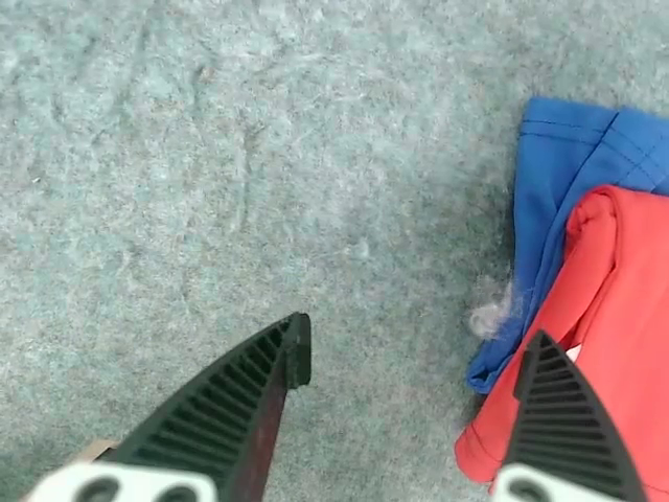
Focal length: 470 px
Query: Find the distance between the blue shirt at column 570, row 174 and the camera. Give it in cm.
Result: 23
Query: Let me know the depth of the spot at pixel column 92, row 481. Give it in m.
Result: 0.07
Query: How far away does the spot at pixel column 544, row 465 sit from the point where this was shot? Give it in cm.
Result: 8
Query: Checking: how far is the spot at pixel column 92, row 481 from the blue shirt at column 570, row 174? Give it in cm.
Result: 23
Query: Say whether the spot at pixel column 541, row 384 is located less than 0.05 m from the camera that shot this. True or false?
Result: false
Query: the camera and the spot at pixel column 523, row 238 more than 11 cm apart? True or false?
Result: true
